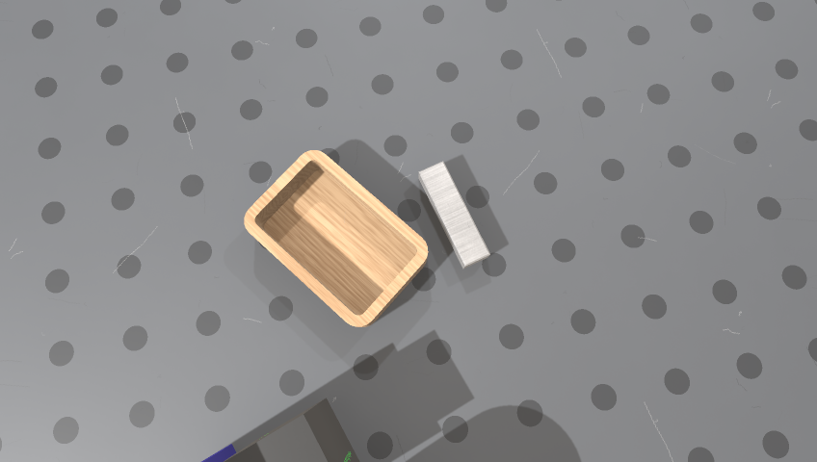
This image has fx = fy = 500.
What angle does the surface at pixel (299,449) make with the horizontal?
0 deg

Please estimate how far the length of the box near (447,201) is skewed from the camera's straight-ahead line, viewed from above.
22 deg

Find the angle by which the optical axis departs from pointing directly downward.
12 deg

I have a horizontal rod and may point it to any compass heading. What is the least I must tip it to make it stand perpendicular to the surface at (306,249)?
90 deg

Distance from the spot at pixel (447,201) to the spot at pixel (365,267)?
5.9 cm

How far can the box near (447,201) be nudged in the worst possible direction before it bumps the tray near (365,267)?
1.5 cm

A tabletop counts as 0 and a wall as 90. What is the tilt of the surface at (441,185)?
0 deg

